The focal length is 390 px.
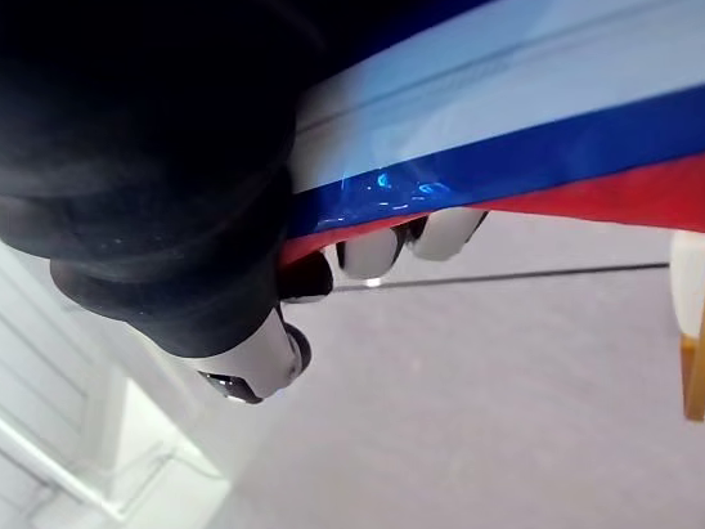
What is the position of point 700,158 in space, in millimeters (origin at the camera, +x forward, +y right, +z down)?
(66, 57, -17)

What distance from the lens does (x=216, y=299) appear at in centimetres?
6.9

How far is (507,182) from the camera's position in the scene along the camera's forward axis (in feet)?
0.21

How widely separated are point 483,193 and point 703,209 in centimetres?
4.1

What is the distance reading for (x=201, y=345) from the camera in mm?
80

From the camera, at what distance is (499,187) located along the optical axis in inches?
2.60

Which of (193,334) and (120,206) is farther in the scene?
(193,334)

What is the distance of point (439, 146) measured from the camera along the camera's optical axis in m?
0.06

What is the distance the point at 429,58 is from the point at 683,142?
0.04m

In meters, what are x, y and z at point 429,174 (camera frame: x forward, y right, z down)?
(0.068, 0.013, -0.015)

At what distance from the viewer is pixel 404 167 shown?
0.223ft

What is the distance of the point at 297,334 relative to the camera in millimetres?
118

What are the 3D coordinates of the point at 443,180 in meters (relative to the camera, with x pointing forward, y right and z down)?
(0.068, 0.015, -0.014)

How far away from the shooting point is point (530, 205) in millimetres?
76

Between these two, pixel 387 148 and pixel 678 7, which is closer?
pixel 678 7

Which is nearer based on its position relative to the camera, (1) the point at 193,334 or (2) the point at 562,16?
(2) the point at 562,16

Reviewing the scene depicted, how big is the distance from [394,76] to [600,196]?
0.04 m

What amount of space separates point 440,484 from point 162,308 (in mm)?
902

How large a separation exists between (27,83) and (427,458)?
863mm

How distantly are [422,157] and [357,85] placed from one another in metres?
0.01

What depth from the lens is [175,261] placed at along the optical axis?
6.2 cm
